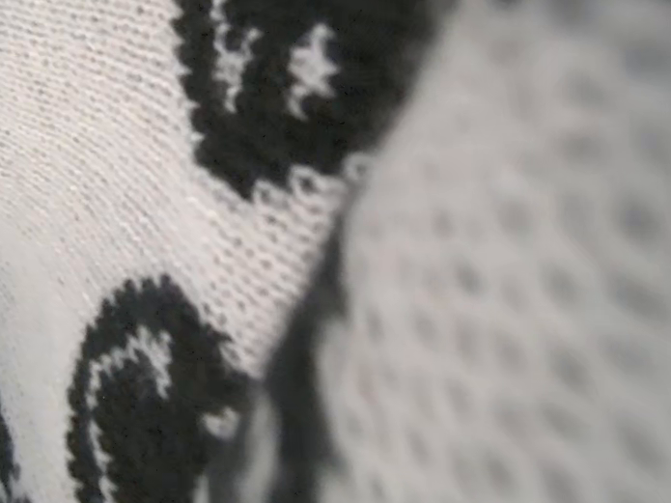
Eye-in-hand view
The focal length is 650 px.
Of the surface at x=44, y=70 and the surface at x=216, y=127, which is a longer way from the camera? the surface at x=44, y=70
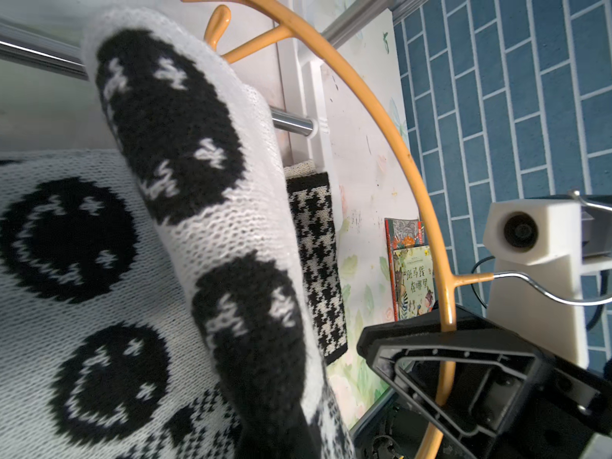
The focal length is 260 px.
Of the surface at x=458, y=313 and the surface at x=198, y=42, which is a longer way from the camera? the surface at x=458, y=313
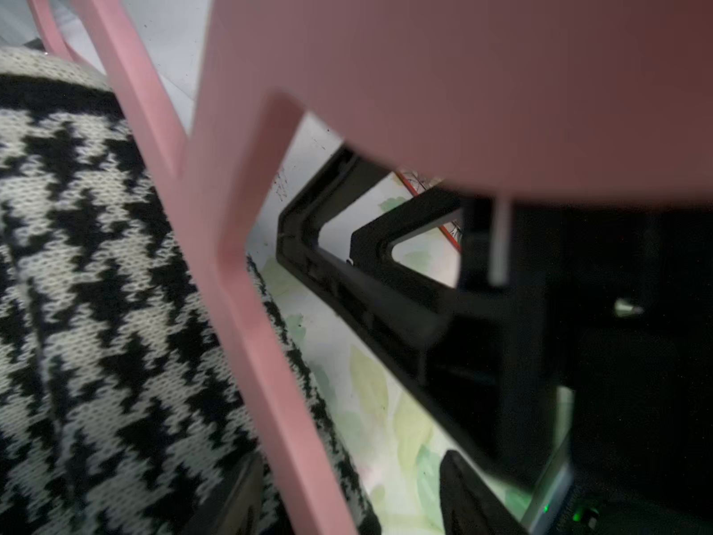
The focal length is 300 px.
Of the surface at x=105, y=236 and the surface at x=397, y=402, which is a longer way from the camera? the surface at x=397, y=402
